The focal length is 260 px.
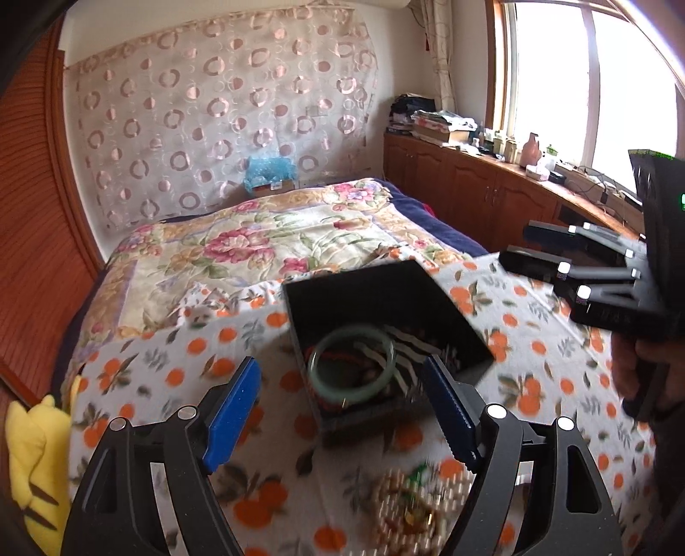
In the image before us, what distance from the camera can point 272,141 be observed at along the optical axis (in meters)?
1.675

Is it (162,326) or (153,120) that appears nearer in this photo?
(162,326)

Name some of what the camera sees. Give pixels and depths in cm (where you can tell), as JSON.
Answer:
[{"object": "yellow plush toy", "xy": [34, 453]}, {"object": "wavy-pronged hair comb", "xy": [407, 347], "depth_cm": 21.4}, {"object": "black jewelry box", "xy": [364, 287], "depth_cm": 23.9}, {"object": "floral quilt", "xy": [266, 244], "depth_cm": 93.5}, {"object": "pale green jade bangle", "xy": [352, 370]}]

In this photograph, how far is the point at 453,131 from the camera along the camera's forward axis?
135.2 centimetres

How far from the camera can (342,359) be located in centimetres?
22.4

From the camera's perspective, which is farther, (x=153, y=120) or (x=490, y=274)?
(x=153, y=120)

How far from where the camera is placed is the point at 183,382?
20.2cm

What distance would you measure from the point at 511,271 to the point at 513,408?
126mm

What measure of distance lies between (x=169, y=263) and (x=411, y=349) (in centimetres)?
100.7

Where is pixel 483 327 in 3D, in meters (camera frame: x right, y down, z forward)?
(0.151, 0.039, 0.252)

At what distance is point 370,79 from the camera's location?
61.58 inches

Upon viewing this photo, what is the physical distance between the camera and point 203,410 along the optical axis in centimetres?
7.4

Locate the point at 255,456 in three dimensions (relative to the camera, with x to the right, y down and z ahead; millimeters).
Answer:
(-64, 123, 159)

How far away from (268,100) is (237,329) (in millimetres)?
1882

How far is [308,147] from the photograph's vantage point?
5.837 feet

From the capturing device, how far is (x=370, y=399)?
0.609 ft

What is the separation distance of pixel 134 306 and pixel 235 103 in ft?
5.018

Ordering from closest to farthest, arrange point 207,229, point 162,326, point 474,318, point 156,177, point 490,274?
1. point 474,318
2. point 490,274
3. point 162,326
4. point 207,229
5. point 156,177
